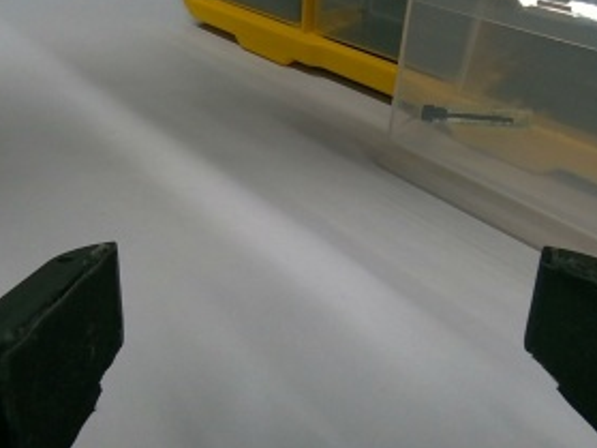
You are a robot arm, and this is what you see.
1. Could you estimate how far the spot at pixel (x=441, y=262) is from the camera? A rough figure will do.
0.20m or so.
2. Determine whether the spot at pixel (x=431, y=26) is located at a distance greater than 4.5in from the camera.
yes
